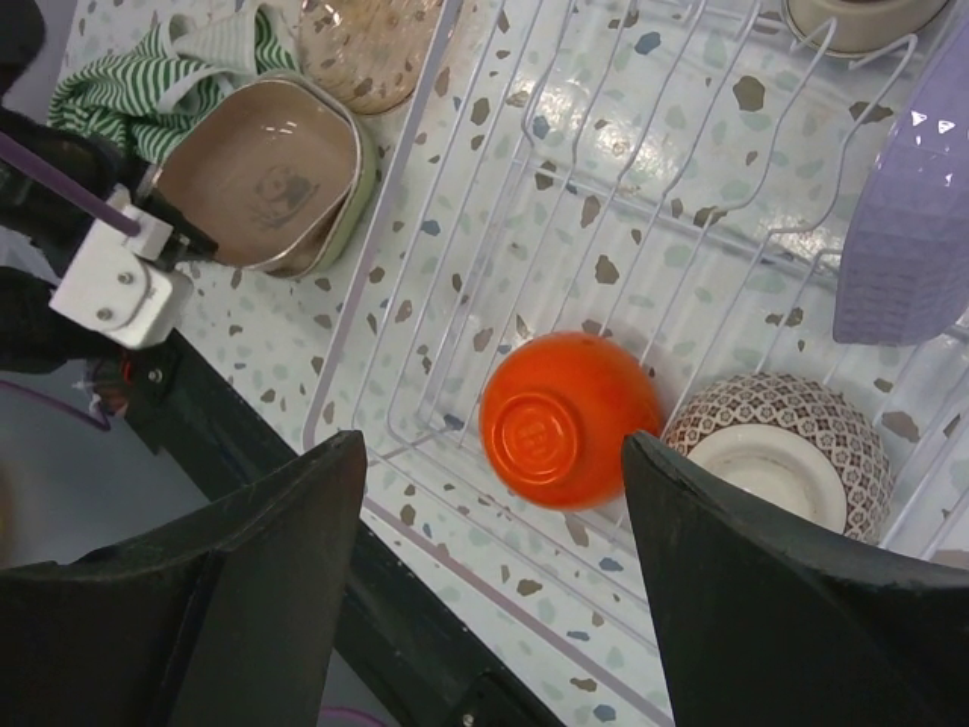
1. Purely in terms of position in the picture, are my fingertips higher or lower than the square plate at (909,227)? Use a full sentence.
In the picture, the fingertips appear lower than the square plate at (909,227).
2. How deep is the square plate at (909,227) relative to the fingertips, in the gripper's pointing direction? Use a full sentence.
The fingertips would come level with the square plate at (909,227) after a forward move of 2.9 inches.
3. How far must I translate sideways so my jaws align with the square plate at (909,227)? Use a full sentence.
Relative to the jaws, the side-to-side position of the square plate at (909,227) is 5.2 inches to the right.
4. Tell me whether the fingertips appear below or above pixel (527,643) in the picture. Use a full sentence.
In the picture, the fingertips are above pixel (527,643).
